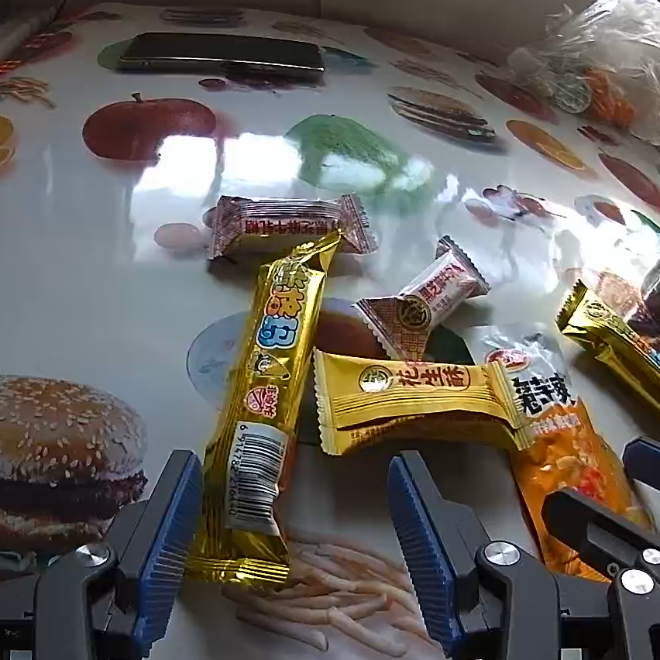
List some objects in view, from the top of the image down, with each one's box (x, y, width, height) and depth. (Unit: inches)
- black smartphone: [119, 33, 206, 47]; 13.1 in
- orange snack packet: [582, 67, 55, 64]; 16.6 in
- small red wrapped candy: [210, 194, 168, 64]; 7.7 in
- long gold snack packet: [187, 231, 155, 356]; 5.1 in
- small red wrapped candy: [355, 235, 135, 126]; 7.1 in
- orange snack packet: [474, 326, 178, 255]; 6.4 in
- long gold snack packet: [314, 349, 217, 106]; 6.0 in

